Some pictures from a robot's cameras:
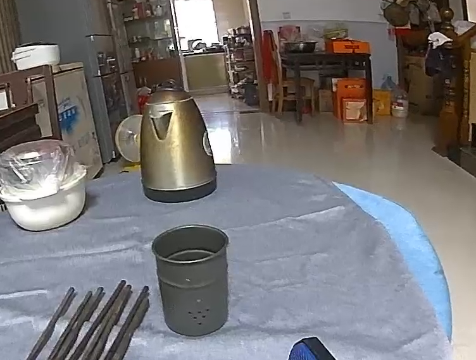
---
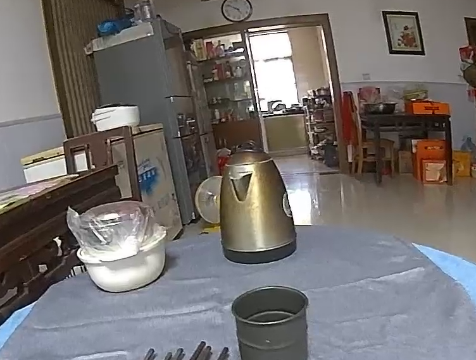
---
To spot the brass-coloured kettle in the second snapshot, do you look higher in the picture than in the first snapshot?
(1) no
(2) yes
(1) no

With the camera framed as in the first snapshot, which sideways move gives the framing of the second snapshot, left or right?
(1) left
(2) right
(1) left

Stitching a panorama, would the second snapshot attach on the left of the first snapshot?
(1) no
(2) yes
(2) yes

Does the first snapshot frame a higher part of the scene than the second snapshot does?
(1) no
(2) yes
(1) no

